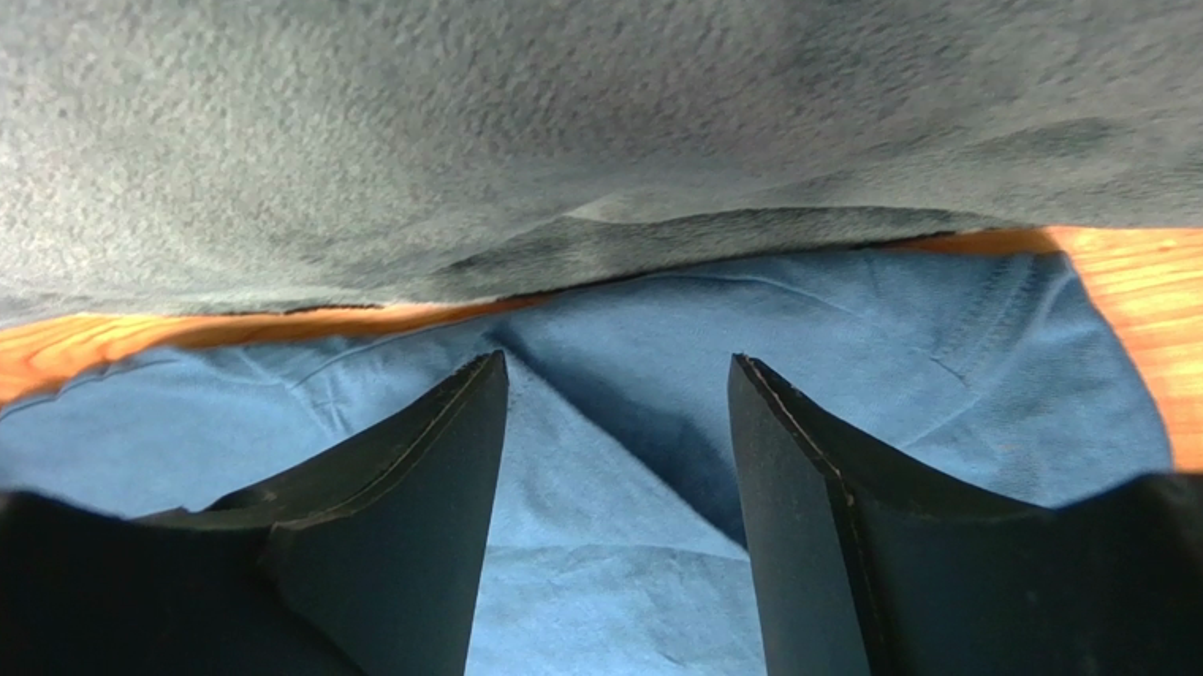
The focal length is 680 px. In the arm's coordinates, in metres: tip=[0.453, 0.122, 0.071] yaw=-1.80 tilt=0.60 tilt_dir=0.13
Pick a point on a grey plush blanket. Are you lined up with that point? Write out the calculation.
Grey plush blanket: pixel (299, 110)
Going straight down, the gripper lands at: (651, 308)
Error right in the picture ≈ -0.022 m
Error up in the picture ≈ 0.060 m
Picture right, in the arm's axes = (cos(yaw), sin(yaw)) = (cos(-1.80), sin(-1.80)) = (-0.227, -0.974)
Picture up, in the arm's axes = (-sin(yaw), cos(yaw)) = (0.974, -0.227)
Move = error right * picture right + error up * picture up = -0.022 * (-0.227, -0.974) + 0.060 * (0.974, -0.227) = (0.063, 0.008) m
New position = tip + move = (0.453, 0.122) + (0.063, 0.008) = (0.516, 0.130) m
Length of the move = sqrt(0.063^2 + 0.008^2) = 0.064 m
Lined up (within 0.02 m)? 0.064 >= 0.02, so no
